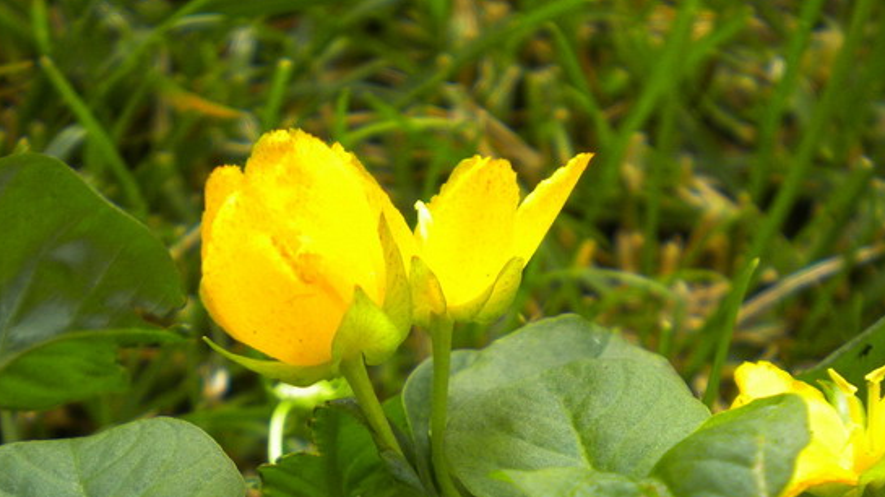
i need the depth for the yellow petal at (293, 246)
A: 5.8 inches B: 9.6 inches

A

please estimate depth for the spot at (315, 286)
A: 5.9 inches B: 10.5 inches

A

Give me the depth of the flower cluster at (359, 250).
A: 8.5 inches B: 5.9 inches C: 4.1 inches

B

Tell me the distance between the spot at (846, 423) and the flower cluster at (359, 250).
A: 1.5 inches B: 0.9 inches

A

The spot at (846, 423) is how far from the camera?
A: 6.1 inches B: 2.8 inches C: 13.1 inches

A

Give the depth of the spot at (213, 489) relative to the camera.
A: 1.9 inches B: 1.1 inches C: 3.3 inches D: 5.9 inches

D

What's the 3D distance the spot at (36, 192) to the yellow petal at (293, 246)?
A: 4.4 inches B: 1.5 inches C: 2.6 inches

B

